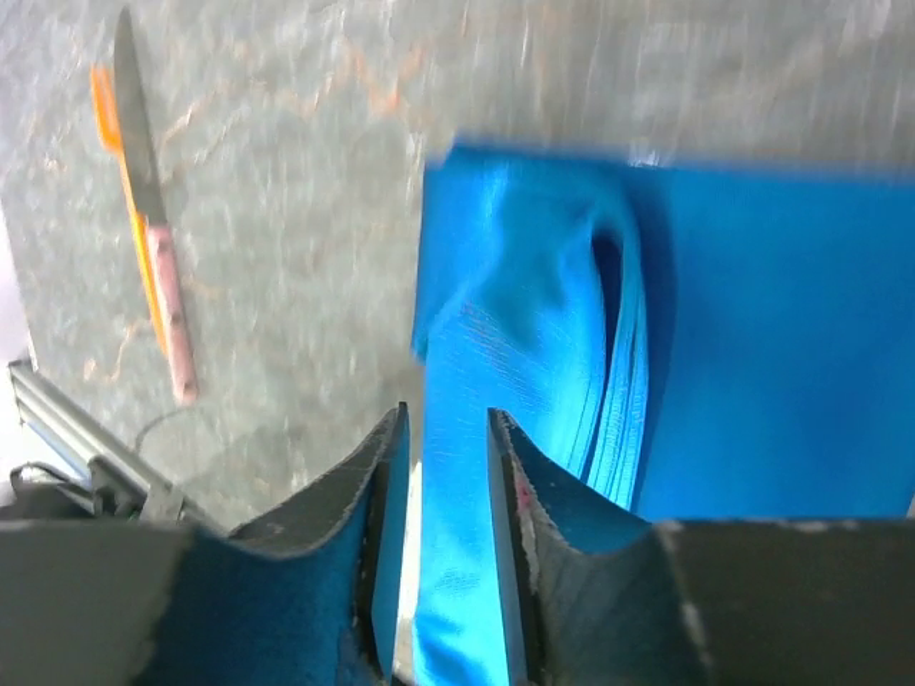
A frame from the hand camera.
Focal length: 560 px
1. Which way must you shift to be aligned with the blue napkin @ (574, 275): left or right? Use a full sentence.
To center on the blue napkin @ (574, 275), the arm must translate right.
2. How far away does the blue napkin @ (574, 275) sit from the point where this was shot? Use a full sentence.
From the viewpoint of this photo, the blue napkin @ (574, 275) is 0.174 m away.
